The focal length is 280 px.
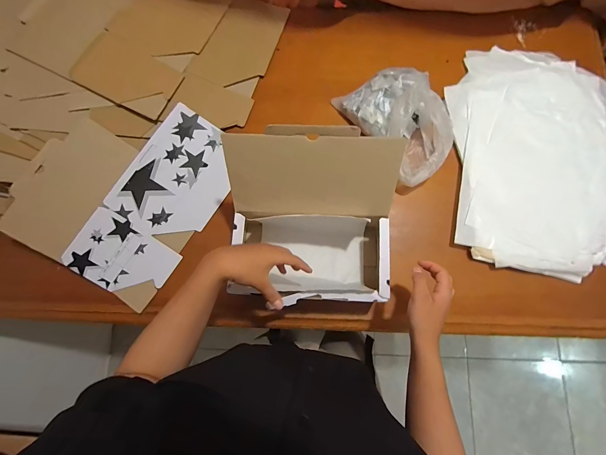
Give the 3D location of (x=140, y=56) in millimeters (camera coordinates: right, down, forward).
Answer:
(-373, -392, 643)

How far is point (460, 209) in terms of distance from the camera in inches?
22.81

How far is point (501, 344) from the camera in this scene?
3.974 ft

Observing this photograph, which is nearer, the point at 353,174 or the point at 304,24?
the point at 353,174

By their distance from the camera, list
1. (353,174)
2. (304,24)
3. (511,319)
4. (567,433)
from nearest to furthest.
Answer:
(353,174) → (511,319) → (304,24) → (567,433)

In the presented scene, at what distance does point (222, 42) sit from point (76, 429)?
759 millimetres

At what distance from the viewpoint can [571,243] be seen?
0.556 meters

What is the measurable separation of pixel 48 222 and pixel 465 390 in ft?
5.208

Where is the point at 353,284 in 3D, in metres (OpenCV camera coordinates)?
(0.102, 0.115, 0.564)

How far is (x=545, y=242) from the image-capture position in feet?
1.857

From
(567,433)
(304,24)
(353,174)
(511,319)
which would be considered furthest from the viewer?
(567,433)

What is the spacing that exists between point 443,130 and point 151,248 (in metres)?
0.665

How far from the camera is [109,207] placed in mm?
593

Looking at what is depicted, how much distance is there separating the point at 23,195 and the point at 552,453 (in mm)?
2016

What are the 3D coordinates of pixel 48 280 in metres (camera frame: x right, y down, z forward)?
(-0.659, 0.137, 0.725)

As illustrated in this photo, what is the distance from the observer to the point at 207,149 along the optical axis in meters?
0.635

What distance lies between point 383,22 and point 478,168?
0.450 meters

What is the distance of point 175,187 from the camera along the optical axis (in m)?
0.621

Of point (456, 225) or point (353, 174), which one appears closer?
point (353, 174)

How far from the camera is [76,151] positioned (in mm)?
592

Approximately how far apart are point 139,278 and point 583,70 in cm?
110.4

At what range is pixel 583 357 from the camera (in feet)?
4.171
